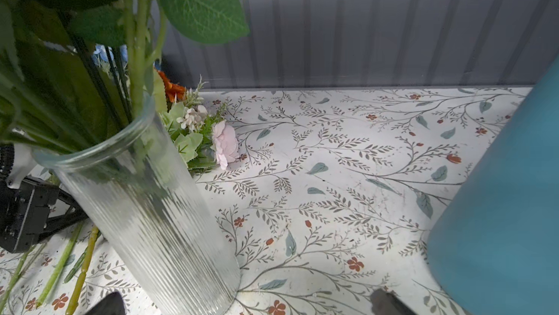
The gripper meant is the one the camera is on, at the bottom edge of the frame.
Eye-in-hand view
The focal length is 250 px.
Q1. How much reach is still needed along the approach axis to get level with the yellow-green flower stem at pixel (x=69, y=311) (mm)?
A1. 109 millimetres

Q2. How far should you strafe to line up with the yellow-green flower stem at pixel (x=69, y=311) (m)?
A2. 0.19 metres left

